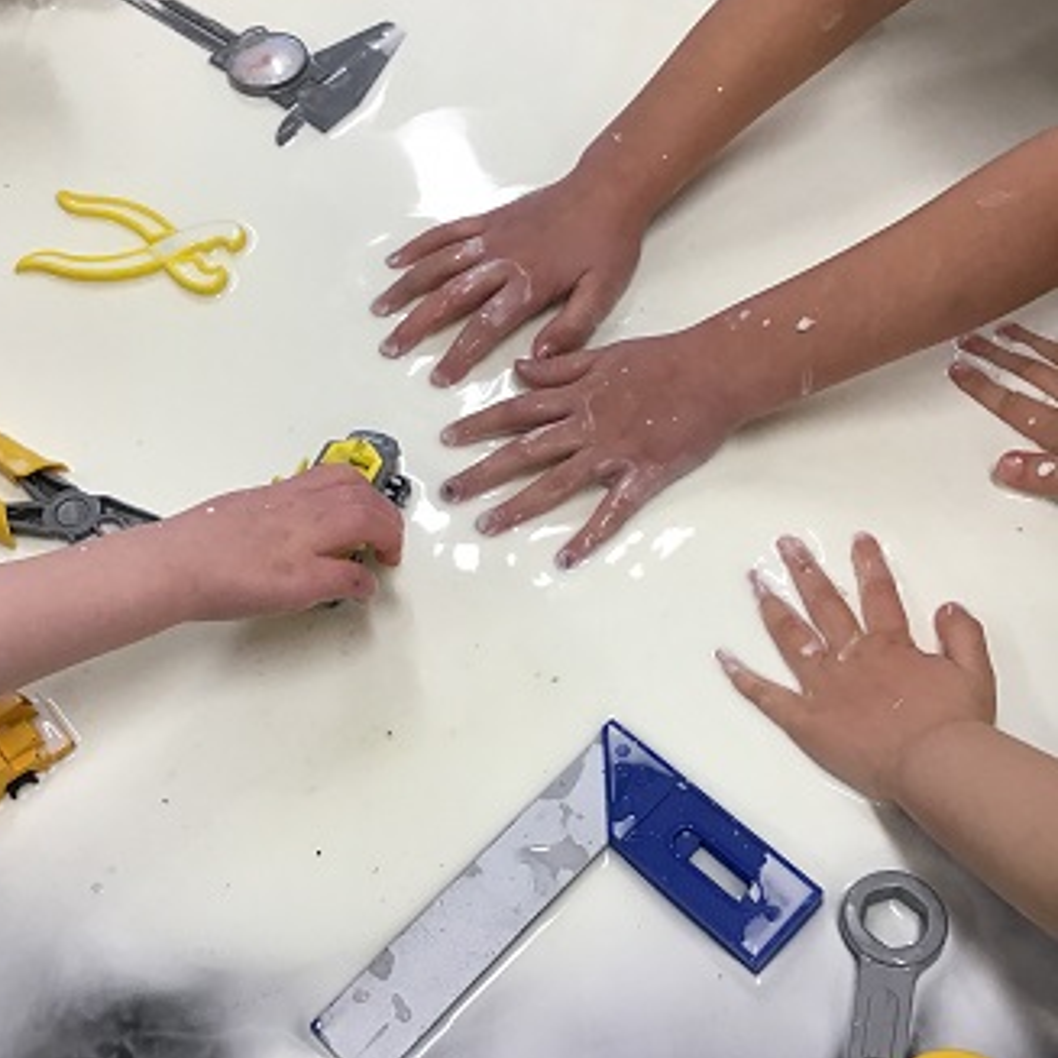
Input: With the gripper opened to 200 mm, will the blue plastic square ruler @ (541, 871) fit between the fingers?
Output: Yes.
